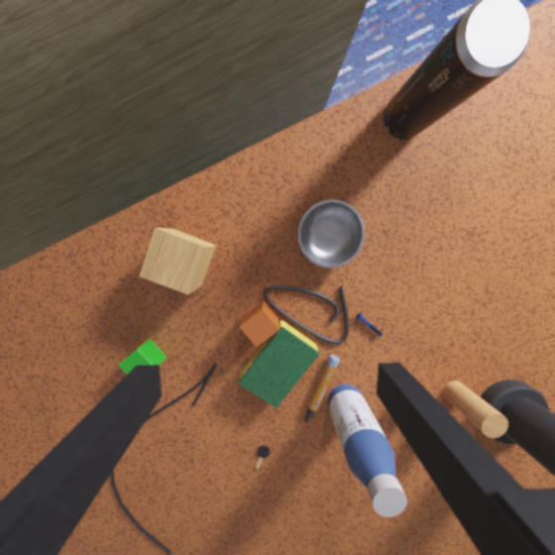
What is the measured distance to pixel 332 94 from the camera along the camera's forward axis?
114.3 cm

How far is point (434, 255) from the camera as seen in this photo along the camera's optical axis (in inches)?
13.46

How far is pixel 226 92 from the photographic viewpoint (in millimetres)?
698

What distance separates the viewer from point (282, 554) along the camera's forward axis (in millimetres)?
409

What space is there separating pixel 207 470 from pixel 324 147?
18.86 inches

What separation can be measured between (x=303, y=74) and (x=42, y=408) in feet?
3.264

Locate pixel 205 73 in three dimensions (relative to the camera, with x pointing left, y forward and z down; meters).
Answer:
(0.165, 0.596, -0.468)

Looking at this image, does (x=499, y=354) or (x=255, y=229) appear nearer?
(x=255, y=229)

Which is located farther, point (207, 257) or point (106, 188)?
point (106, 188)

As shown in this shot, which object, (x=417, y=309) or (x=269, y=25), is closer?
(x=417, y=309)

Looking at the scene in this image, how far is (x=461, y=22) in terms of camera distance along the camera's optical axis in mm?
185

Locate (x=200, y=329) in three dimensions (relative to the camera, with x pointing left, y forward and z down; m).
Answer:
(0.104, 0.351, 0.071)

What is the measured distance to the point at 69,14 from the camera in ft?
1.197

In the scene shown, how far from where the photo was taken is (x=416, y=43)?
3.669 ft

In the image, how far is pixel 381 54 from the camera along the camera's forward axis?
1122 mm

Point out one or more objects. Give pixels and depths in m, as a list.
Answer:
- bolt (369, 324): 0.347 m
- sponge (278, 365): 0.330 m
- bowl (331, 233): 0.331 m
- bottle (367, 449): 0.260 m
- block (260, 323): 0.307 m
- marker (321, 387): 0.353 m

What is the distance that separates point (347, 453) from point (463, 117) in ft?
1.357

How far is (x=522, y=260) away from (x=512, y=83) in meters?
0.217
